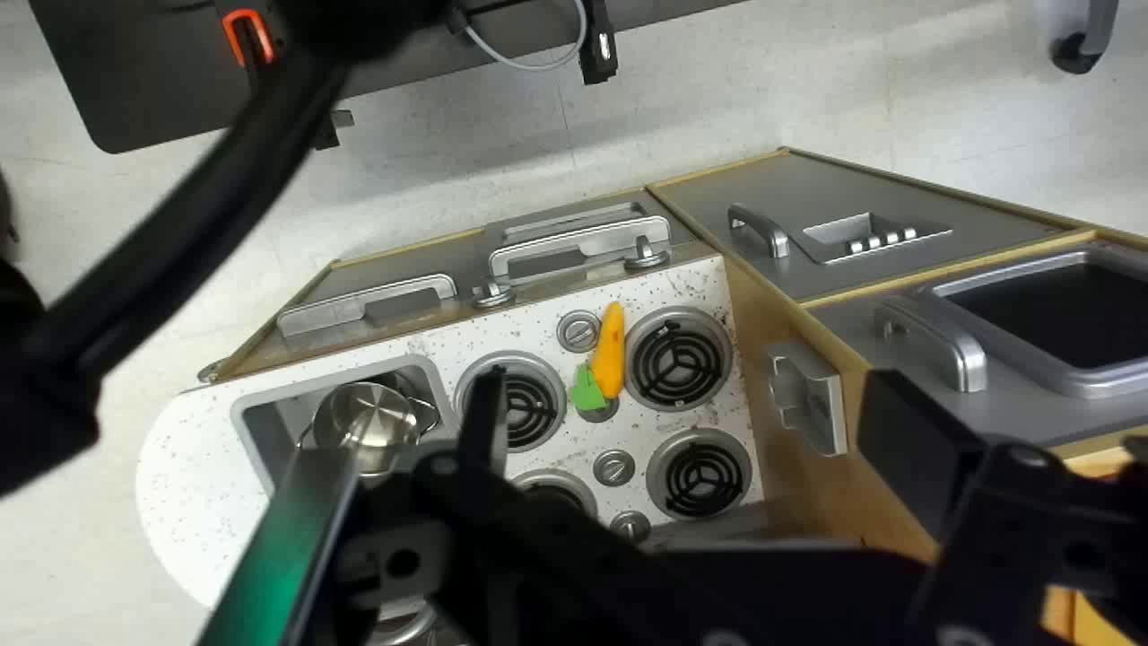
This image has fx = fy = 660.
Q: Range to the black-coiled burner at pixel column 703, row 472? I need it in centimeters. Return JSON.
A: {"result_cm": 81.1}
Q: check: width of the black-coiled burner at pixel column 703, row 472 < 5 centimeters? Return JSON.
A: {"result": false}
